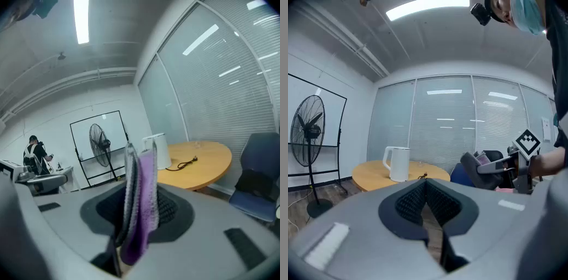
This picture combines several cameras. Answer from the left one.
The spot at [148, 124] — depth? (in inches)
Depth: 89.7 inches.
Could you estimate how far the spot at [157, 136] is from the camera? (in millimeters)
The spot at [157, 136] sits about 590 millimeters away.
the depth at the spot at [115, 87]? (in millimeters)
About 2163 millimeters from the camera.
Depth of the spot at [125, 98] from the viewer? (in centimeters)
Looks like 220.7 centimeters.
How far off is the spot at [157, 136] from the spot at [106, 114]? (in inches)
Somewhere around 65.3 inches.
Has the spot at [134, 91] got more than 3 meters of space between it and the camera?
no
